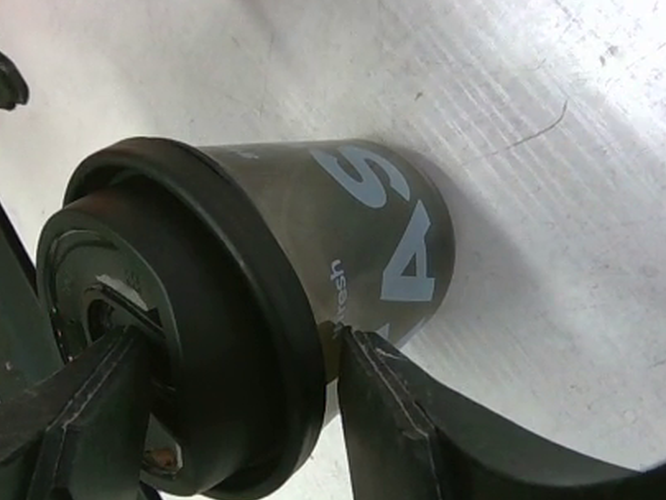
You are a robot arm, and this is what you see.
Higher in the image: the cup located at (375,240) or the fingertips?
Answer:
the cup located at (375,240)
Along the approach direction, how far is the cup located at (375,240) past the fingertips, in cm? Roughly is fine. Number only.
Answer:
2
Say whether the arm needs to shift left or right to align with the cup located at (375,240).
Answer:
right
